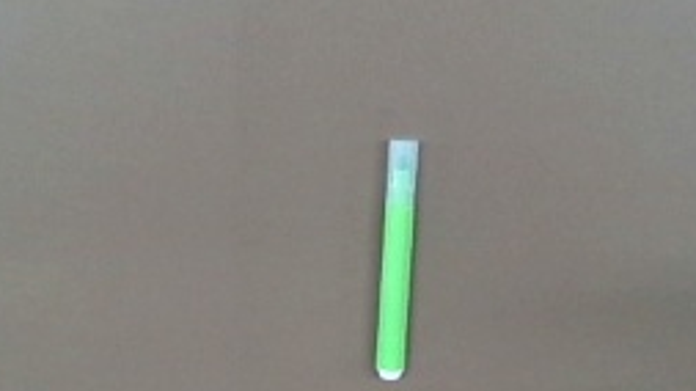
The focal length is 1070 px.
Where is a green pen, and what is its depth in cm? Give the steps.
Location: (403, 152)
Edges: (389, 381), (404, 142)
Size in the image = sqrt((404 - 389)^2 + (381 - 142)^2) = 239 px
True size: about 13.3 cm
Distance from the camera = focal length * true size / size in the image = 1070 * 13.3 / 239 = 59.5 cm
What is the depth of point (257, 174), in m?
0.579
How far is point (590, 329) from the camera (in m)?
0.596
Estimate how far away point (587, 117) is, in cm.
57.4
